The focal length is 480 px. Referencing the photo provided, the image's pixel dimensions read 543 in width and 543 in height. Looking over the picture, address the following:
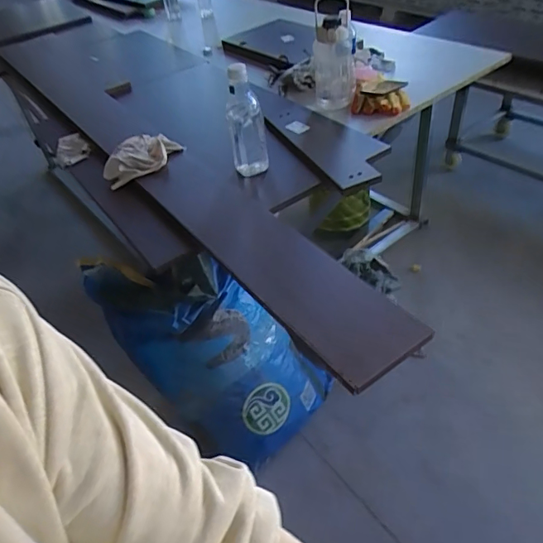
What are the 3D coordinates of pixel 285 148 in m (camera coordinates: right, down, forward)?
(0.036, -0.320, 1.256)

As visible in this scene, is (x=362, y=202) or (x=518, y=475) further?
(x=362, y=202)

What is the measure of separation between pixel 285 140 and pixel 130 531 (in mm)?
1129

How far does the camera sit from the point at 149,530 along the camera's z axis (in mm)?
267

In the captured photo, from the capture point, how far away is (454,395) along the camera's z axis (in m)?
1.603

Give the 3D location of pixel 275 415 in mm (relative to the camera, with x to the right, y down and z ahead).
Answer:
(11, 423, 1410)

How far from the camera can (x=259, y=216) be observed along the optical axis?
1042 millimetres

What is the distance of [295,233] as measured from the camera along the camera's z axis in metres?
0.961

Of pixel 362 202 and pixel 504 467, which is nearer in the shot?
pixel 504 467

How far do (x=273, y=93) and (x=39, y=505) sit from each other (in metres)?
1.587

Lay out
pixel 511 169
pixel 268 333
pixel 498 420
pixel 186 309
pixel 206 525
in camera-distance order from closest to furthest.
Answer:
pixel 206 525
pixel 186 309
pixel 268 333
pixel 498 420
pixel 511 169

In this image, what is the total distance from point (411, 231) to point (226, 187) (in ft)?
4.247

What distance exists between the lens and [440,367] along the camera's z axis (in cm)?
166.2

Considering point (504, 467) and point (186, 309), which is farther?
point (504, 467)

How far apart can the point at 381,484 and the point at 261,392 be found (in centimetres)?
48.6

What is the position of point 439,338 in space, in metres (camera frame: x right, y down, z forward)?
(0.600, 0.240, 1.717)

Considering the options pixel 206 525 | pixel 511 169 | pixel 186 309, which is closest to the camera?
pixel 206 525

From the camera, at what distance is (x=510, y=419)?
152.7cm

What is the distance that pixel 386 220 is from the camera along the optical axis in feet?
7.415

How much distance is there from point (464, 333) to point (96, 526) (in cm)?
166.2

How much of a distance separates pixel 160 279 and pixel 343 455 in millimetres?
819

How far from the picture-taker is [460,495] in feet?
4.580

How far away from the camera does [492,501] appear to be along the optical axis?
1363mm
